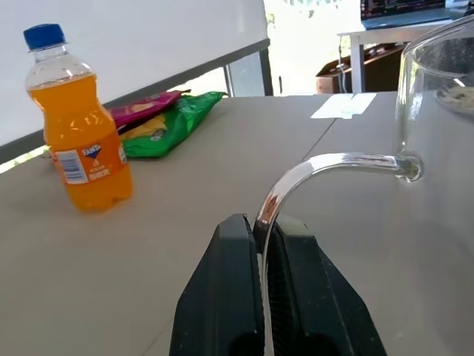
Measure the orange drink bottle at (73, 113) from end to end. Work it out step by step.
Real size ≈ 16.3 cm
Edge pixels: (41, 24), (107, 208)
Size in pixels = √((107 − 41)² + (208 − 24)²) = 195 px
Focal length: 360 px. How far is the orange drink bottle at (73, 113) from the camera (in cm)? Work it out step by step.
Depth = focal length × real size ÷ size in pixels = 360 × 16.3 ÷ 195 = 30.1 cm
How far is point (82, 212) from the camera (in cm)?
34.6
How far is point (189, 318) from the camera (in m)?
0.064
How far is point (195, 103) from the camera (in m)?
0.524
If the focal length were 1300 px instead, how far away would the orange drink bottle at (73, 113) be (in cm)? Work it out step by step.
Depth = focal length × real size ÷ size in pixels = 1300 × 16.3 ÷ 195 = 108.7 cm
